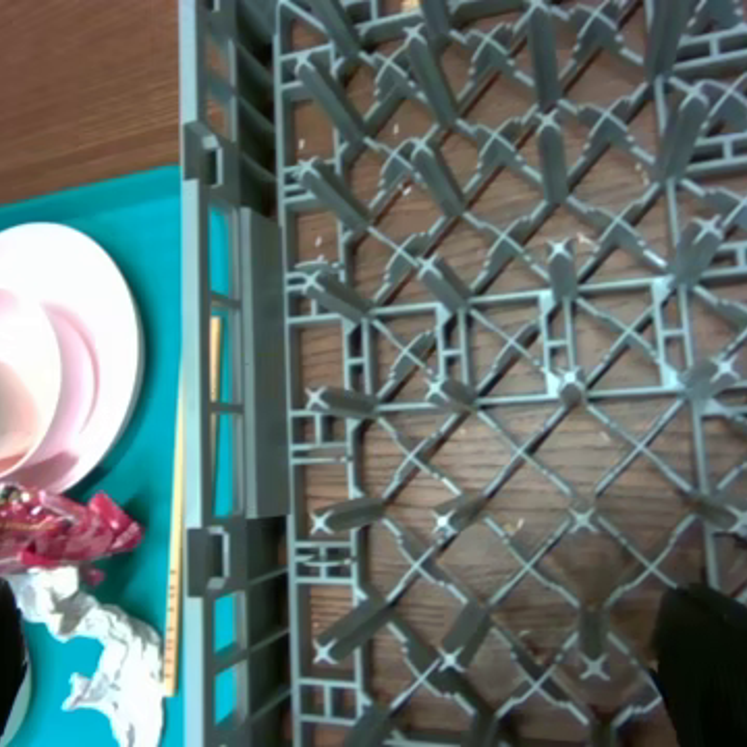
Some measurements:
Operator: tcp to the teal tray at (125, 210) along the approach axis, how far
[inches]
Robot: 15.0 inches
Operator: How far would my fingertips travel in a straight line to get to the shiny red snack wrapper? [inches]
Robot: 14.7 inches
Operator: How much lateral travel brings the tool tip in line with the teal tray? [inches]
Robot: left: 5.7 inches
